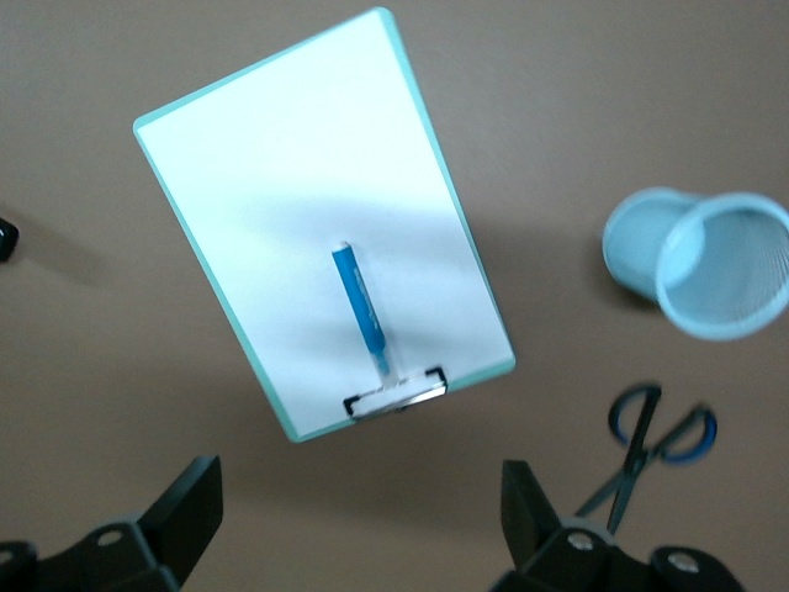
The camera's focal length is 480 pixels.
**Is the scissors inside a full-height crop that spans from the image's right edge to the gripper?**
yes

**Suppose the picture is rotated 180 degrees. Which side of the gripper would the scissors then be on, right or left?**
left

